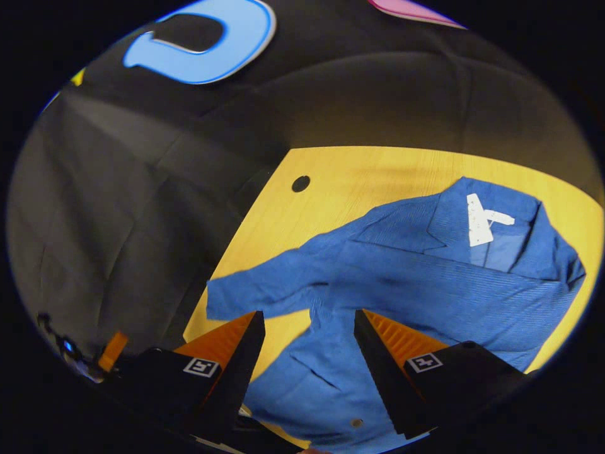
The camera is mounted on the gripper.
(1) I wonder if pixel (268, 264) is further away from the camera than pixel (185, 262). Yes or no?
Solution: No
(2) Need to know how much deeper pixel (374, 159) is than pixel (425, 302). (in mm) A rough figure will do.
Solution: 178
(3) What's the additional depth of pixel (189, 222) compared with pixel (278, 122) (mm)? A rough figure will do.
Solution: 410
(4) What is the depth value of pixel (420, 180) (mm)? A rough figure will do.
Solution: 319
